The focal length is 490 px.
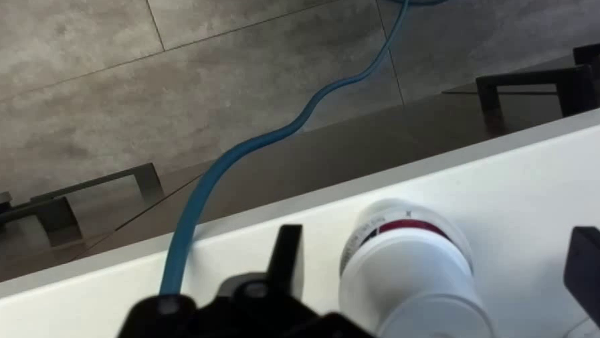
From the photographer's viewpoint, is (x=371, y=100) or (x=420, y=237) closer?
(x=420, y=237)

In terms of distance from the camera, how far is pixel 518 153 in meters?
0.21

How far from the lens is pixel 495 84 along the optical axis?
1.535 feet

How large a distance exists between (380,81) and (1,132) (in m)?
0.84

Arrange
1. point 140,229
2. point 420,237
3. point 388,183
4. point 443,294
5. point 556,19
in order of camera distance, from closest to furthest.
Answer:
point 443,294
point 420,237
point 388,183
point 140,229
point 556,19

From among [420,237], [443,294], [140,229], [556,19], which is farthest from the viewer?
[556,19]

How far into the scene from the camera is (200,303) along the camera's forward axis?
23.2 cm

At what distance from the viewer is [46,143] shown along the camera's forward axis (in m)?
1.15

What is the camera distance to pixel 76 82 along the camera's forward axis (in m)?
1.12

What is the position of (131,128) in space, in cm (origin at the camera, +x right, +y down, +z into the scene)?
(-37.2, -8.8, 113.3)

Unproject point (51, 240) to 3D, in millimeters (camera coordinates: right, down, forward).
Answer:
(-284, 83, 589)

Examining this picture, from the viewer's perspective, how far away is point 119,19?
109.5 centimetres

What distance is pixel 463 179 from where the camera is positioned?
218mm

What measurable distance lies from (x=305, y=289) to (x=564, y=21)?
1032mm

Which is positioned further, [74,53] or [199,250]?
[74,53]

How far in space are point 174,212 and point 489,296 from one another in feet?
0.97

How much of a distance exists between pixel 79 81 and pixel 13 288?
3.182 ft

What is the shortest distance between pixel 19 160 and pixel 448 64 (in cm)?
97.5

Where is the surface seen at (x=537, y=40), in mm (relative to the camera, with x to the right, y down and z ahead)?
(508, -275, 1023)

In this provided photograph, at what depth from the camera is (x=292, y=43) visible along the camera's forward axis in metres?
1.07

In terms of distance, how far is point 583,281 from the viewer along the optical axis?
0.461 ft

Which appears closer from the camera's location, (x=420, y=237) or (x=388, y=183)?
(x=420, y=237)

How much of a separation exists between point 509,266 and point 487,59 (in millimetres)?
913
